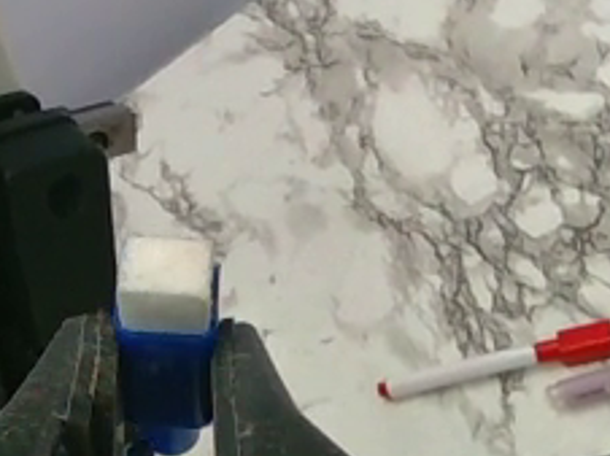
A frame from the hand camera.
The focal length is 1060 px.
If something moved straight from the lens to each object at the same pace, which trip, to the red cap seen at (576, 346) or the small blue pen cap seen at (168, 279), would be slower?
the red cap
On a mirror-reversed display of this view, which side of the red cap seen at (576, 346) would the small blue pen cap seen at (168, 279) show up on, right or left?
right
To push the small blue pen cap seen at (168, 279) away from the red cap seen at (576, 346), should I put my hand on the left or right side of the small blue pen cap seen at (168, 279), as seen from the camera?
right
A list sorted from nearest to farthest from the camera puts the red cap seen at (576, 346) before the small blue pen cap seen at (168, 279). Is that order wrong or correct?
wrong
